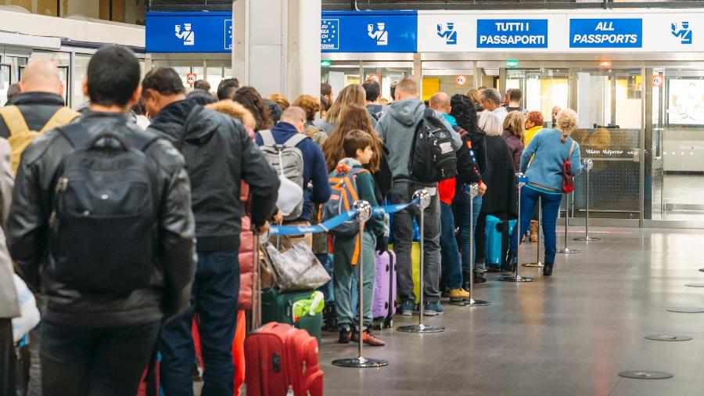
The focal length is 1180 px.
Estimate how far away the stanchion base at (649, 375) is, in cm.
718.4
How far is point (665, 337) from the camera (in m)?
8.562
